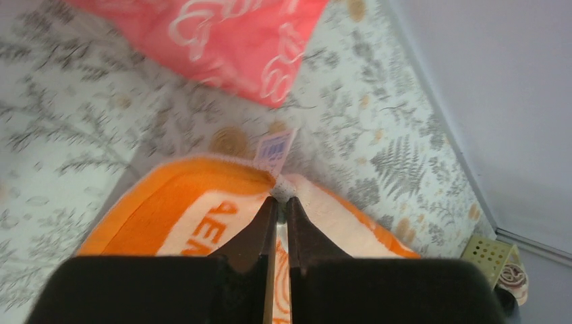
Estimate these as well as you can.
**Tell me the distance from the viewpoint to the surface at (504, 15). Answer in m.**
Around 0.300m.

**distance camera the surface at (324, 94)
Answer in m.**
Roughly 0.324m from the viewpoint.

**Answer this for the image: the surface at (25, 293) closer to the camera than the surface at (519, 113)?**
Yes

**Tell me which of the surface at (336, 124) and the surface at (73, 147) is more distant from the lens.**
The surface at (336, 124) is the more distant one.

**Judging from the image, how far is the surface at (25, 293) from the surface at (519, 113) (m)?**
It's about 0.570m.

**does the camera sit more than 0.69m from the surface at (458, 100)**
No

